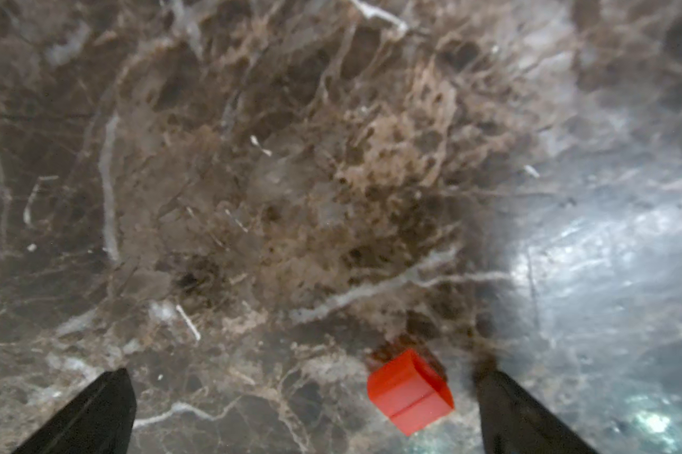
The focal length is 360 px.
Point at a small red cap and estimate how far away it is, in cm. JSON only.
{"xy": [407, 391], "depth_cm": 9.2}
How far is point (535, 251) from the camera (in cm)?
8.3
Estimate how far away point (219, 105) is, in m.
0.09
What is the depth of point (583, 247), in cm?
8.1
